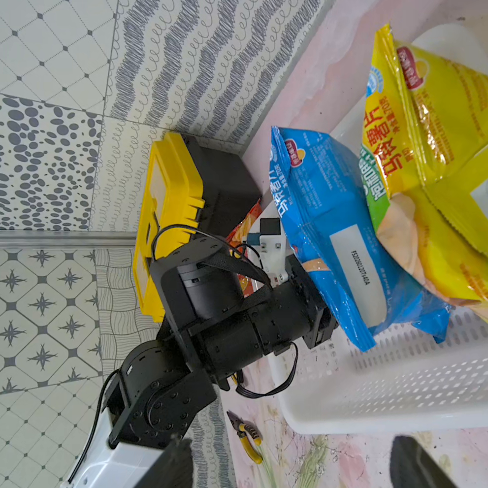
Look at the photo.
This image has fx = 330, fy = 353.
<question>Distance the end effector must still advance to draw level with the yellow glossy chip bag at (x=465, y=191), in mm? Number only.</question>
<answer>118</answer>
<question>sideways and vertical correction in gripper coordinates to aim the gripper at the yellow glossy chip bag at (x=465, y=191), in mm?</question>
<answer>right by 95; up by 42</answer>
